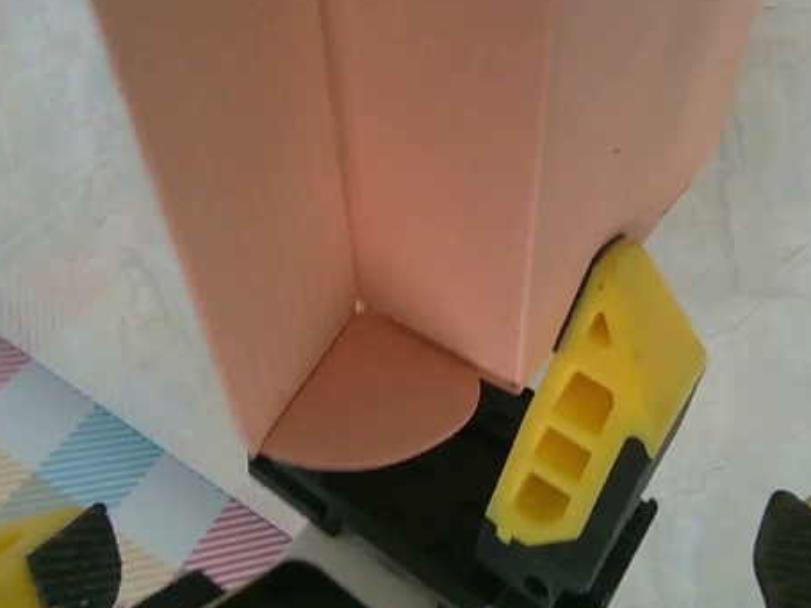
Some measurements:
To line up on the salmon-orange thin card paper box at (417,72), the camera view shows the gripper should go up.
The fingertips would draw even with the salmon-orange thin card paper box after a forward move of 0.032 m.
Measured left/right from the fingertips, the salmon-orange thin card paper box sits 0.003 m to the left.
